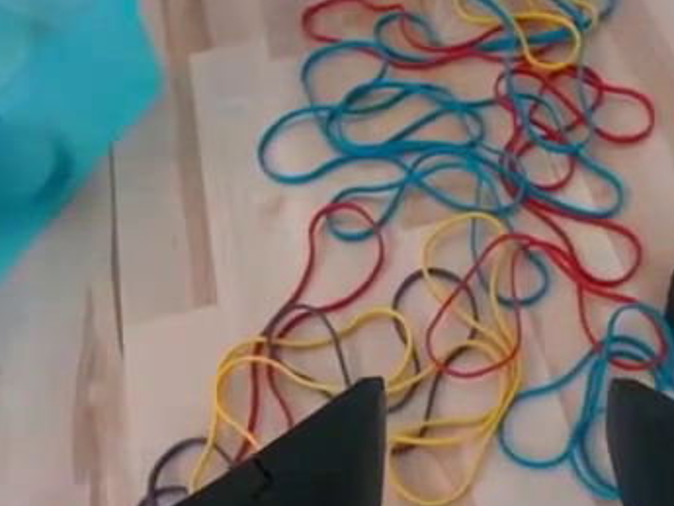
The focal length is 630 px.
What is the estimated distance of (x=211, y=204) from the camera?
31.7cm

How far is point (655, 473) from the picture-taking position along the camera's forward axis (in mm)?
79

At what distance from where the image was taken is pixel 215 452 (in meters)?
0.257

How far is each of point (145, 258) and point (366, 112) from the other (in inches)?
5.01

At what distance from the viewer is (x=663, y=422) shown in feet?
0.257

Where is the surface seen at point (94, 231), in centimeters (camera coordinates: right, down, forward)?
(-11.2, -0.9, 32.2)

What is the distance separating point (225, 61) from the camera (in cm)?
36.1

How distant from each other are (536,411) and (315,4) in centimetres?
25.4

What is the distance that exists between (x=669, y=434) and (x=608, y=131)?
9.86 inches

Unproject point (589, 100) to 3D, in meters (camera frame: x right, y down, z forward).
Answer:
(0.126, -0.076, 0.305)

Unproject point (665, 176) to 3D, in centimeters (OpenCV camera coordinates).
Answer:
(15.3, -3.6, 27.7)

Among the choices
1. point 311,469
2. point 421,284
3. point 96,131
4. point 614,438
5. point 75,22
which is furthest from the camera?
point 96,131

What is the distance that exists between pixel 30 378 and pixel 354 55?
21.9 centimetres

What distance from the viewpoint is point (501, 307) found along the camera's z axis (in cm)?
26.2

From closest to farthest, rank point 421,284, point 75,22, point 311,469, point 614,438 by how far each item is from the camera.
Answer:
point 311,469
point 614,438
point 421,284
point 75,22

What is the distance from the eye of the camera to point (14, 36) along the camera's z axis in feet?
1.304

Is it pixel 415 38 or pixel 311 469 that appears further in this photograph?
pixel 415 38

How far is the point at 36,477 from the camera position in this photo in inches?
10.58

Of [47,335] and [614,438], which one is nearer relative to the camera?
[614,438]

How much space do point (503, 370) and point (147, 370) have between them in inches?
5.91

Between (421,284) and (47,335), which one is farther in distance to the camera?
(47,335)

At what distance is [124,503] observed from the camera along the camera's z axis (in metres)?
0.256
